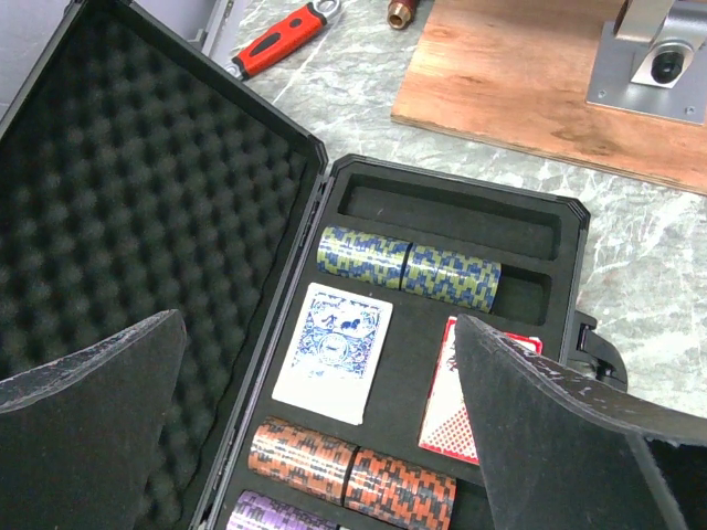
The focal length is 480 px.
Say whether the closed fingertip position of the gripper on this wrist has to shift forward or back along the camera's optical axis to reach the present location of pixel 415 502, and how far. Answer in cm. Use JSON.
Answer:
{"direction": "forward", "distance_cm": 14.9}

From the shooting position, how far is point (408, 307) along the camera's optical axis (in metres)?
0.358

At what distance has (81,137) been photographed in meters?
0.305

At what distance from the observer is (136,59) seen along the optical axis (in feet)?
1.078

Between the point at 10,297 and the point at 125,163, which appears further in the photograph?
the point at 125,163

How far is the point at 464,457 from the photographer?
1.022 ft

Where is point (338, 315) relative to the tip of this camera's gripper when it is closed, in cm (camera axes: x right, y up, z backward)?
(0.0, -1.9, -20.6)

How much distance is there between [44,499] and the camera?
0.078 metres

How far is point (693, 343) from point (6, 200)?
1.621 feet

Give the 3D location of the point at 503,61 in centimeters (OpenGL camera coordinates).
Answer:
(14.8, 20.1, -47.5)

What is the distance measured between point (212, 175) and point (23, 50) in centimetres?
16.9

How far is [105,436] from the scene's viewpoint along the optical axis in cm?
9.8

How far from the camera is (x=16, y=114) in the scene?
0.265 m

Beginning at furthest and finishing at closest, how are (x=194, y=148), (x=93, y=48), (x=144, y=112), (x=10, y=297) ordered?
(x=194, y=148) > (x=144, y=112) > (x=93, y=48) > (x=10, y=297)

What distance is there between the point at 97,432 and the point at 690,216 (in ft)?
1.557

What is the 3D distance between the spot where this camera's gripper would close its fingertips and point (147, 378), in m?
0.052

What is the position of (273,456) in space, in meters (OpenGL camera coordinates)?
(-0.054, -0.129, -0.318)

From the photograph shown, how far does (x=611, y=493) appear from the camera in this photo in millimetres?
66

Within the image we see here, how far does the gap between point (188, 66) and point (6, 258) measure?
0.593 feet

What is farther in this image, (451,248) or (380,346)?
(451,248)

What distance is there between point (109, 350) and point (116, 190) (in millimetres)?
248

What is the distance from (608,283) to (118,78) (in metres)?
0.409

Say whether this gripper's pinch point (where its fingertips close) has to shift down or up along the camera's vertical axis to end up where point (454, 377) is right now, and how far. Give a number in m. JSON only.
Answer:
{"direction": "down", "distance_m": 0.059}

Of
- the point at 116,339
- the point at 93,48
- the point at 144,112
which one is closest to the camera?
the point at 116,339

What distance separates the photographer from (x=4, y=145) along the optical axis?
26.9 cm

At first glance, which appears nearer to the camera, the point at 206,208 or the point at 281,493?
the point at 281,493

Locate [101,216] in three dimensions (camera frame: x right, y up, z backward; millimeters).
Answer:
(-169, 32, -311)
